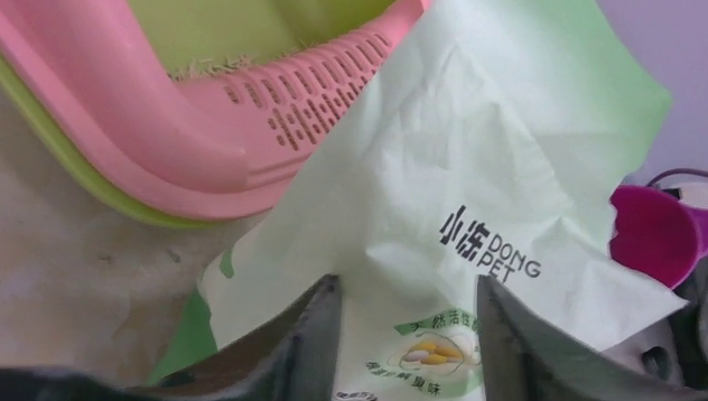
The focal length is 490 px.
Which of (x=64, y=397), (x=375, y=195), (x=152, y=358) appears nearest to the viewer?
(x=64, y=397)

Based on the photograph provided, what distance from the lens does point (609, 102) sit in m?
0.142

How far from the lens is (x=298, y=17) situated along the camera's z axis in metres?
0.415

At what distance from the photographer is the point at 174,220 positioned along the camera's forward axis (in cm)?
23.8

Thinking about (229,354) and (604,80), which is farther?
(604,80)

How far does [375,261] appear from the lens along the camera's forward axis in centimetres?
13.1

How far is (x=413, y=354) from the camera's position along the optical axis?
0.483 ft

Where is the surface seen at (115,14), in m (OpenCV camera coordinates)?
(-0.093, -0.073, 0.205)

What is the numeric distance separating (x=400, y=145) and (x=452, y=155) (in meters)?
0.015

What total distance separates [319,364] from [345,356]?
0.151 feet

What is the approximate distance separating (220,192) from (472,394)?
14.9 cm

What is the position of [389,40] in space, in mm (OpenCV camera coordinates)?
(26, -111, 344)

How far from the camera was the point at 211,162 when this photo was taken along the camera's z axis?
0.229 m

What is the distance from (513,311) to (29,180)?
0.897 feet

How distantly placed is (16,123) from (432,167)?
256 millimetres

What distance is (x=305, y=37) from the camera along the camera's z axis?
416mm

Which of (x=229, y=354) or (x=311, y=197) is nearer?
(x=229, y=354)

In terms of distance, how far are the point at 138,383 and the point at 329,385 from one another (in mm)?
207

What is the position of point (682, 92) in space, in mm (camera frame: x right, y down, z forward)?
(522, -173, 719)

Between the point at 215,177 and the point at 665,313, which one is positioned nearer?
the point at 665,313

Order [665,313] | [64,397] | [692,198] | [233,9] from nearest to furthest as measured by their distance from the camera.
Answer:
[64,397]
[665,313]
[233,9]
[692,198]

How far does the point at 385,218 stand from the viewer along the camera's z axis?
0.416 feet

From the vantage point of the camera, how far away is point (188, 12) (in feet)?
1.159
